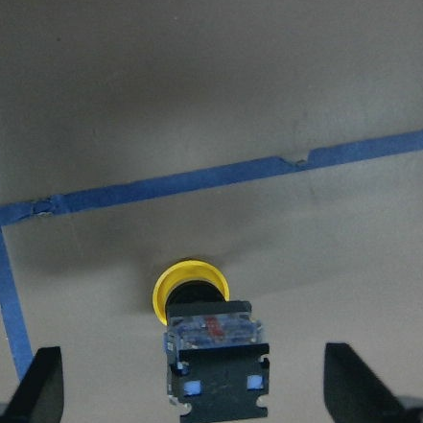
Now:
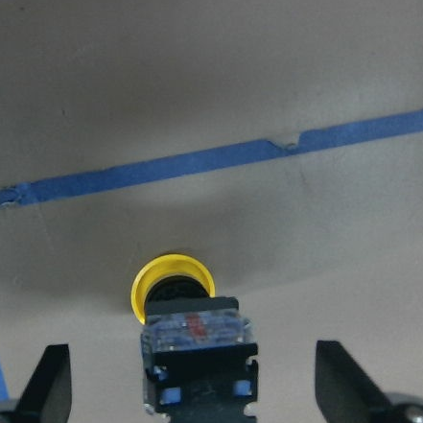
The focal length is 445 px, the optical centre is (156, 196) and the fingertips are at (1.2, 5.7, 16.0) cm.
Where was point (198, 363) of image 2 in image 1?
[216, 360]
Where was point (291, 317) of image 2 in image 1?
[299, 317]
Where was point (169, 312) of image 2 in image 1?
[189, 314]
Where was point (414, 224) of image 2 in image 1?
[415, 235]
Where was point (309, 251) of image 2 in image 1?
[317, 258]
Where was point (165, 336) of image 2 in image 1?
[187, 335]
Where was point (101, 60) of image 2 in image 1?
[128, 86]
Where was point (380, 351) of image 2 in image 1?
[383, 350]
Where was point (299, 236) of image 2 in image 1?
[308, 245]
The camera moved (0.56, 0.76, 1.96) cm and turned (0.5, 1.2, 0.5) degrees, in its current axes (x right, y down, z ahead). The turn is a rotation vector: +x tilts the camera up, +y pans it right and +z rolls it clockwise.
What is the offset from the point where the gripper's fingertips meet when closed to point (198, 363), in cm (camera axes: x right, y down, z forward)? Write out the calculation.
In image 1: (216, 360)
Lens distortion: small, but there's too little parallax to triangulate reliably
Estimated depth ~ 13.6 cm
Right of the camera = (x - centre x) * depth / focal length = (198 - 156) * 13.6 / 445 = 1.3 cm
Down from the camera = (y - centre y) * depth / focal length = (363 - 196) * 13.6 / 445 = 5.1 cm
Offset = (right, down, depth) - fingertips = (1.3, 5.1, 13.6) - (1.2, 5.7, 16.0) = (0.1, -0.6, -2.4) cm
Between the fingers? yes
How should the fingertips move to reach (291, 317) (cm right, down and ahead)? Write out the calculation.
In image 1: (299, 317)
Lens distortion: small
With the camera's turn undone = (299, 317) rotated by (-0.5, -1.2, -0.5) degrees = (290, 319)
Disparity in y = 319 - 317 = 2 px, too small to triangulate
Estimated depth ~ 22.0 cm
Right of the camera = (x - centre x) * depth / focal length = (291 - 156) * 22.0 / 445 = 6.7 cm
Down from the camera = (y - centre y) * depth / focal length = (317 - 196) * 22.0 / 445 = 6.0 cm
Offset = (right, down, depth) - fingertips = (6.7, 6.0, 22.0) - (1.2, 5.7, 16.0) = (5.5, 0.3, 6.0) cm
Between the fingers? no
